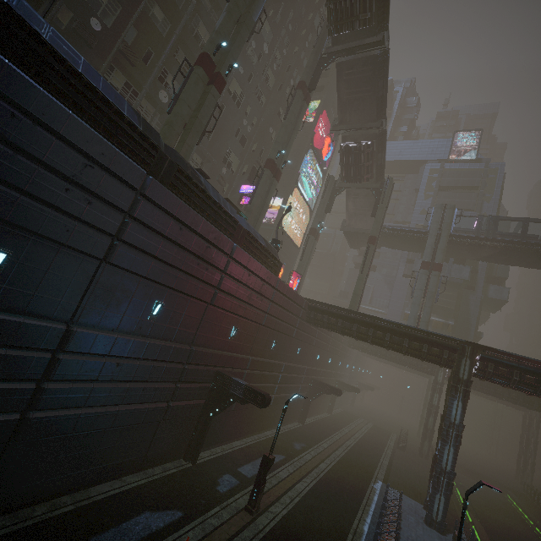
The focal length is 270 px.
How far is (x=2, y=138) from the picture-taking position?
22.4 feet

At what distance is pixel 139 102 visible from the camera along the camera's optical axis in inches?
768

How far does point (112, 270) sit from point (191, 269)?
352 cm

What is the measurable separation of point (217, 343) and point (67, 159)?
11.3 metres

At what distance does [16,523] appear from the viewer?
27.2ft

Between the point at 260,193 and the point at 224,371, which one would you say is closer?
the point at 224,371

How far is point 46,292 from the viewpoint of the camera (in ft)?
27.3

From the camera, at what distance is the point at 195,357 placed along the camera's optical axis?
1418cm

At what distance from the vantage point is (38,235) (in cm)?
780

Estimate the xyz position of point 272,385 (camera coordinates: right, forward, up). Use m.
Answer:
(0.18, 22.70, -9.68)

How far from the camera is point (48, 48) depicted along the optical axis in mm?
7629

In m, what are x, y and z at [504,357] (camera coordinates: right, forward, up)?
(15.72, 18.19, -5.88)

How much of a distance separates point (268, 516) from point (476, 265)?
45.9 meters

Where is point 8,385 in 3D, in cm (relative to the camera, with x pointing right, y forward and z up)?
(-762, 788, -334)

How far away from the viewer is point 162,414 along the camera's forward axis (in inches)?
512

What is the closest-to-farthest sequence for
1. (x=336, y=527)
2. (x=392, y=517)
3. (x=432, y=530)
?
(x=336, y=527) → (x=392, y=517) → (x=432, y=530)

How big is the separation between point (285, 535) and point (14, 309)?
13911 millimetres

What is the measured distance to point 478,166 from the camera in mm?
47906

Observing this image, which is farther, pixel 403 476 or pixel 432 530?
pixel 403 476

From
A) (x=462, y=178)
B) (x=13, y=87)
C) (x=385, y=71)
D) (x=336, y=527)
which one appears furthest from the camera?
(x=462, y=178)

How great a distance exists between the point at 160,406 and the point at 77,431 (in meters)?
3.57

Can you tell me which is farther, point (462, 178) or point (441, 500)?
point (462, 178)

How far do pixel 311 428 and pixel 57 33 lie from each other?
33.8m
